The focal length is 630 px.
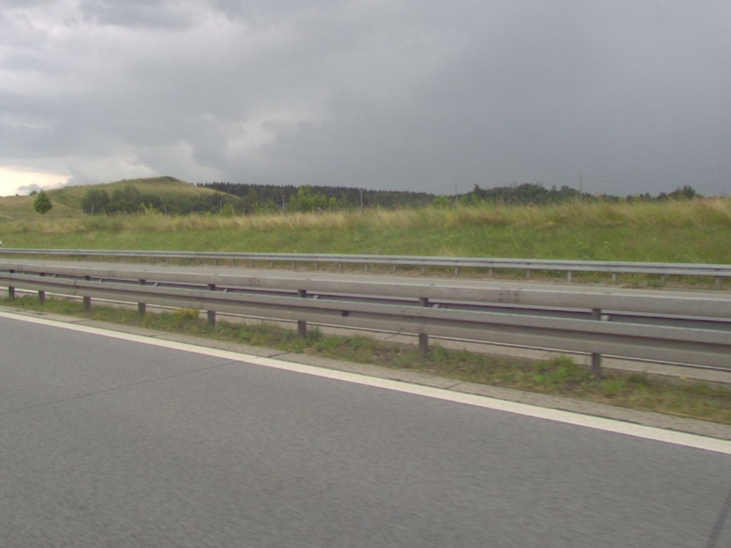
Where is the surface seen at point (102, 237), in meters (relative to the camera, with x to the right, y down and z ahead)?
(-18.22, -2.40, 41.89)

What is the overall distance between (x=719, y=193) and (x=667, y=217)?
176 centimetres

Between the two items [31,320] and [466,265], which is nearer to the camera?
[31,320]

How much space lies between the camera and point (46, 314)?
12.0m

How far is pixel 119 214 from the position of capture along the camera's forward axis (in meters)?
43.5

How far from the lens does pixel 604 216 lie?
23383 millimetres

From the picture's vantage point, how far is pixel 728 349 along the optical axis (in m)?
5.75

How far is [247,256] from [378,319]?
22.2 metres

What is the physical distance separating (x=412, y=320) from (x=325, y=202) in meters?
34.9

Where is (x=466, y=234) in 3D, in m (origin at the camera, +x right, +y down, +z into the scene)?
(3.99, -1.60, 25.69)

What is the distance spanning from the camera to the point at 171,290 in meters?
10.2

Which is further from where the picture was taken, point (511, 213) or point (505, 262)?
point (511, 213)

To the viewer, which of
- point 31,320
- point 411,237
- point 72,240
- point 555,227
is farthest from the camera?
point 72,240

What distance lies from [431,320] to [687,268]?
1392 centimetres

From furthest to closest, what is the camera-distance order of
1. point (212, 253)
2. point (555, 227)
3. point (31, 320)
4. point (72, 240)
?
point (72, 240) > point (212, 253) > point (555, 227) > point (31, 320)

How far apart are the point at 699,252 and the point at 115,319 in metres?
17.1

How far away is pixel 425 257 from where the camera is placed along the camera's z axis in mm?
23442

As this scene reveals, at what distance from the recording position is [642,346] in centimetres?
605

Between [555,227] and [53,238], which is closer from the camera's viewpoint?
[555,227]

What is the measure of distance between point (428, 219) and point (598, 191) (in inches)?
269

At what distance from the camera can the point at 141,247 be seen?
37.8 m

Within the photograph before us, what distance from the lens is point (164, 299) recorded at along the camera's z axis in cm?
1042

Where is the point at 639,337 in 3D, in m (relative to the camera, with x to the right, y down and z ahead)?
(2.51, 0.56, 6.10)
